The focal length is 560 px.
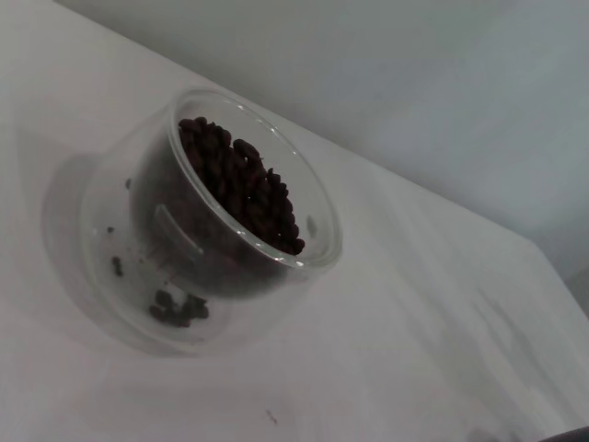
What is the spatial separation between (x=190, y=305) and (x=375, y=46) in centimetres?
30.8

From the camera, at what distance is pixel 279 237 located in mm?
235

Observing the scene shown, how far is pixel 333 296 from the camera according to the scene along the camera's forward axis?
0.359 metres

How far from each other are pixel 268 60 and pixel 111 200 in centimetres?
22.5

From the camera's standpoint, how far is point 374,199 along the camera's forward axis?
51.6 cm

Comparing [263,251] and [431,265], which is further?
[431,265]

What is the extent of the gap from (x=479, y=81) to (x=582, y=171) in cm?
31.2

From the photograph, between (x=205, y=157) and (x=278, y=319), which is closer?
(x=205, y=157)

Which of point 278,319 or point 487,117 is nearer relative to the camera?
point 278,319

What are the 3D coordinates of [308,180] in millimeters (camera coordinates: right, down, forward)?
(10, -20, 261)

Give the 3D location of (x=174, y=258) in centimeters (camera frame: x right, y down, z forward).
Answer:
(-4.2, 1.3, 20.5)

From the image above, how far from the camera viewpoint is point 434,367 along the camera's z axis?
15.71 inches

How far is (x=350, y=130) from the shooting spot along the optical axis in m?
0.548

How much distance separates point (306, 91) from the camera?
0.485m

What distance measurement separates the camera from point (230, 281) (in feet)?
0.685

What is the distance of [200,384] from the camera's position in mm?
238

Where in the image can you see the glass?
[308, 226]

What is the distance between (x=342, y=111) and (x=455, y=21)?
12.1cm
